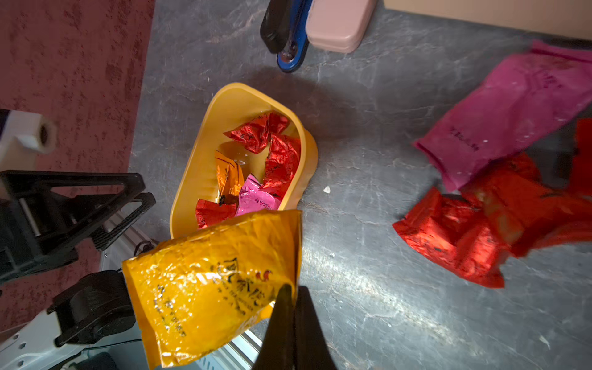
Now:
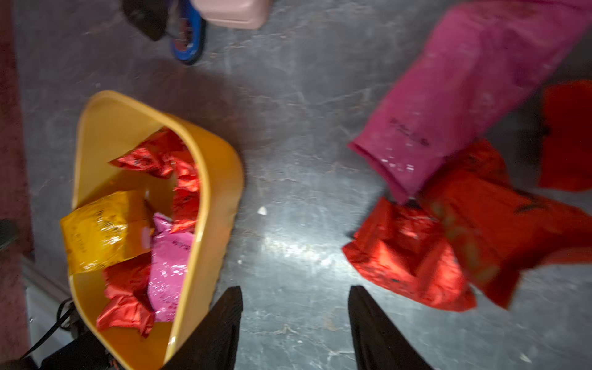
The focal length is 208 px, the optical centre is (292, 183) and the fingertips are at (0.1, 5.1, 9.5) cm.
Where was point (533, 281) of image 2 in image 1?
[556, 273]
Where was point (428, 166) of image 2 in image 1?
[476, 165]
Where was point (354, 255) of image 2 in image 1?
[403, 230]
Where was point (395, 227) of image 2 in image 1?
[441, 212]
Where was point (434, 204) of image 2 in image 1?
[477, 192]
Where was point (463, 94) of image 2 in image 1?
[510, 116]
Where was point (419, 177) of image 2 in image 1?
[467, 172]
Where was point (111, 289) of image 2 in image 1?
[200, 223]
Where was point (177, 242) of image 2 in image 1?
[258, 200]
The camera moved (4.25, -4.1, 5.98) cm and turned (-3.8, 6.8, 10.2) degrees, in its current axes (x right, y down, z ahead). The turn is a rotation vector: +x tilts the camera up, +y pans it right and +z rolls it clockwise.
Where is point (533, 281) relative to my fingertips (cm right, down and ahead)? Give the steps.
Match in image 1: (556, 273)
Lens distortion: small
With the camera's turn undone = (556, 273) rotated by (3.8, -6.8, -10.2) degrees = (505, 208)
Parallax in y = 208 - 281 = -73 px
Pixels from centre = 208 - 183 = 25 px
Depth = (focal length * move down - pixels from centre * move ahead) / parallax = (208 * (-4.1) - 25 * 5.98) / (-73) = (-852.8 - 149.5) / (-73) = -1002.3 / (-73) = 13.7 cm
Right of the camera ≈ 16.0 cm
Down from the camera ≈ 6.1 cm
From the fingertips = (right, down, depth) - fingertips = (16.0, 6.1, 13.7) - (0.1, 5.1, 9.5) = (15.9, 1.0, 4.2) cm
Is that point where the fingertips would close? no
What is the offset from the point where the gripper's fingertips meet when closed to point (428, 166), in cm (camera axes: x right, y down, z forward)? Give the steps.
Match in image 1: (476, 165)
Lens distortion: small
With the camera's turn undone = (476, 165) rotated by (3.8, -6.8, -10.2) degrees = (431, 125)
Parallax in y = 125 - 166 = -41 px
Pixels from centre = 125 - 183 = -58 px
Depth = (focal length * move down - pixels from centre * move ahead) / parallax = (208 * (-4.1) - (-58) * 5.98) / (-41) = (-852.8 - (-346.84)) / (-41) = -505.96 / (-41) = 12.3 cm
Right of the camera = (x - centre x) * depth / focal length = (428 - 292) * 12.3 / 208 = 8.0 cm
Down from the camera = (y - centre y) * depth / focal length = (166 - 183) * 12.3 / 208 = -1.0 cm
From the fingertips = (right, down, depth) - fingertips = (8.0, -1.0, 12.3) - (0.1, 5.1, 9.5) = (7.9, -6.1, 2.8) cm
Is that point where the fingertips would close? no
